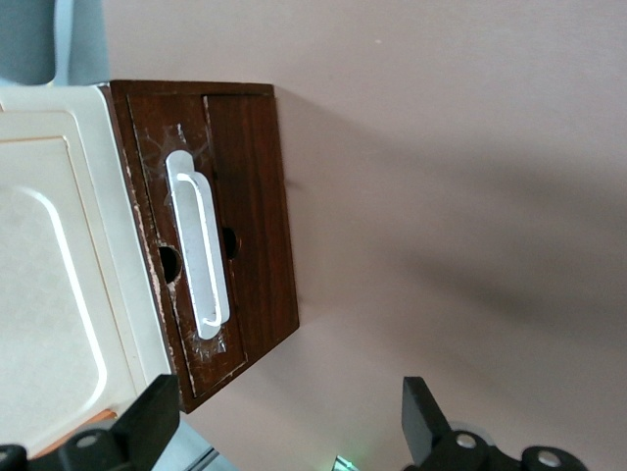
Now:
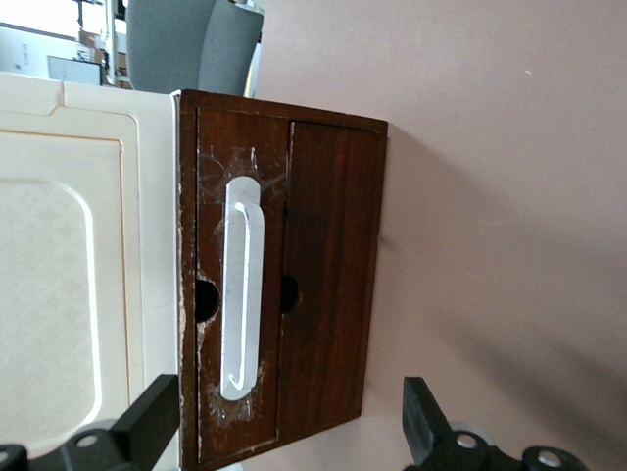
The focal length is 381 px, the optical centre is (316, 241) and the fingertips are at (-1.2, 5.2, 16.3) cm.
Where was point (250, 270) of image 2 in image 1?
[208, 226]
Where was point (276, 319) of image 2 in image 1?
[226, 265]
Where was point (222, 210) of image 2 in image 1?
[167, 183]
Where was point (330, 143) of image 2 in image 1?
[236, 110]
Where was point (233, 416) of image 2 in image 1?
[212, 351]
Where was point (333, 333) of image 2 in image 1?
[269, 266]
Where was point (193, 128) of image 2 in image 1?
[127, 114]
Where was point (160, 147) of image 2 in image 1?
[99, 137]
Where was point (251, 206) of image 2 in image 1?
[195, 174]
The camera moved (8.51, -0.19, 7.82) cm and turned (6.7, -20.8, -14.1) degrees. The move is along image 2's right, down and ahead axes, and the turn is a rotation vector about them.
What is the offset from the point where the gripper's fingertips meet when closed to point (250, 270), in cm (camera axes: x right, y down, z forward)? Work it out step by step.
Same point in image 1: (208, 226)
Lens distortion: small
With the camera's turn undone = (208, 226) rotated by (-6.7, 20.8, 14.1) degrees = (349, 262)
Shift in x = 349 - 250 = 99 px
Pixels from centre = 349 - 316 = 33 px
Depth = (focal length * move right - pixels from centre * move ahead) / shift = (381 * 8.51 - 33 * 7.82) / 99 = (3242.31 - 258.06) / 99 = 2984.25 / 99 = 30.1 cm
Right of the camera = (x - centre x) * depth / focal length = (250 - 316) * 30.1 / 381 = -5.2 cm
Down from the camera = (y - centre y) * depth / focal length = (270 - 241) * 30.1 / 381 = 2.3 cm
Offset = (right, down, depth) - fingertips = (-5.2, 2.3, 30.1) - (-1.2, 5.2, 16.3) = (-4.0, -2.9, 13.8) cm
Would the fingertips close on that exact spot? no
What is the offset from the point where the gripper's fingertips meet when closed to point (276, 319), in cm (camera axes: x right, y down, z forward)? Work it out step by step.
Same point in image 1: (226, 265)
Lens distortion: small
With the camera's turn undone = (226, 265) rotated by (-6.7, 20.8, 14.1) degrees = (356, 304)
Shift in x = 356 - 276 = 80 px
Pixels from centre = 356 - 316 = 40 px
Depth = (focal length * move right - pixels from centre * move ahead) / shift = (381 * 8.51 - 40 * 7.82) / 80 = (3242.31 - 312.8) / 80 = 2929.51 / 80 = 36.6 cm
Right of the camera = (x - centre x) * depth / focal length = (276 - 316) * 36.6 / 381 = -3.8 cm
Down from the camera = (y - centre y) * depth / focal length = (319 - 241) * 36.6 / 381 = 7.5 cm
Offset = (right, down, depth) - fingertips = (-3.8, 7.5, 36.6) - (-1.2, 5.2, 16.3) = (-2.6, 2.3, 20.3) cm
Would the fingertips close on that exact spot? no
